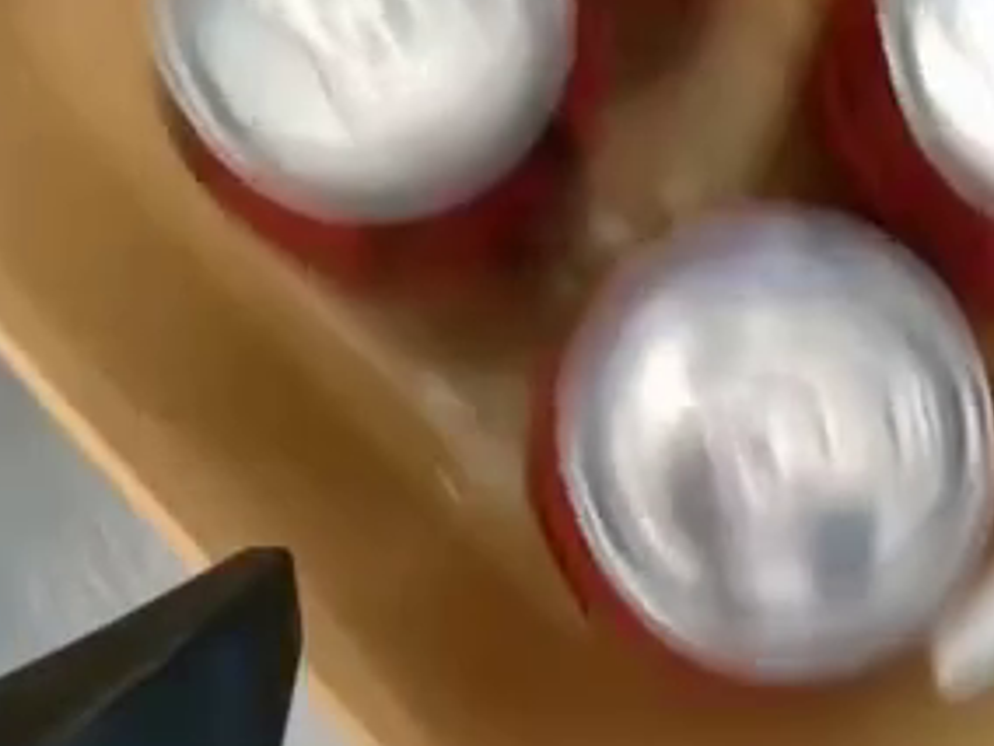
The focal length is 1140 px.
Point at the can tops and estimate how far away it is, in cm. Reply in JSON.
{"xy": [764, 439], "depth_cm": 15.2}
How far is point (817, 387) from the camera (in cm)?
15.2
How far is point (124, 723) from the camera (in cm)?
7.4
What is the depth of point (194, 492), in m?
0.170
